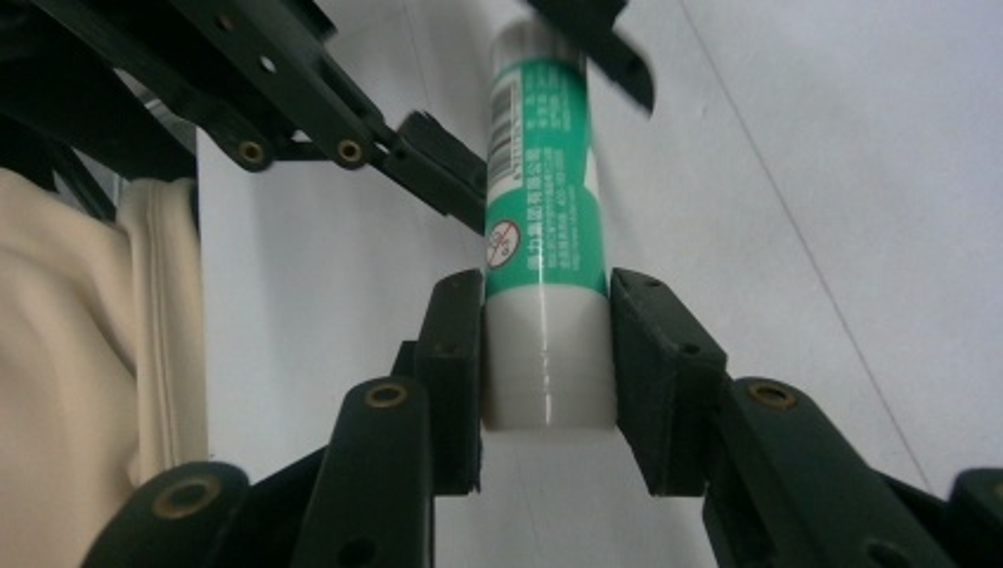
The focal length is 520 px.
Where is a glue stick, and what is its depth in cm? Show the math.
Pixel: (547, 351)
Opposite edges: (486, 226), (599, 226)
Span in pixels = 599 - 486 = 113 px
Actual span: about 1.8 cm
Distance from the camera = focal length * actual span / span in pixels = 520 * 1.8 / 113 = 8.3 cm
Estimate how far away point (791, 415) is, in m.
0.063
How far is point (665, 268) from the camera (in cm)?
14.6
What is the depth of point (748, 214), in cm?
14.3
